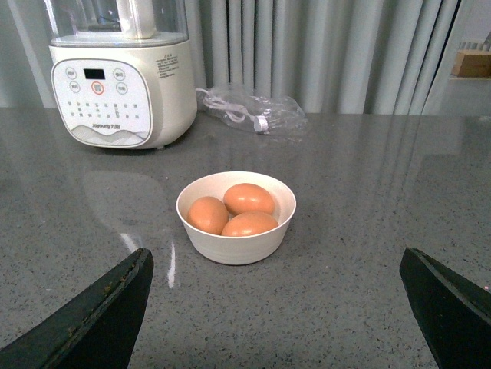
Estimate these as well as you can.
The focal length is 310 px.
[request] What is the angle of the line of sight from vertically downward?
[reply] 60°
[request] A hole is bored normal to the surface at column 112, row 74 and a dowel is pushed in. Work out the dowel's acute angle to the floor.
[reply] 0°
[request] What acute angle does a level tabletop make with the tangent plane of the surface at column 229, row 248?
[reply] 76°
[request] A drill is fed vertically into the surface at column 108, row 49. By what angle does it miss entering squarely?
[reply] 55°
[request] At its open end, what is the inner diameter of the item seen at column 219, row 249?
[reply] 11cm
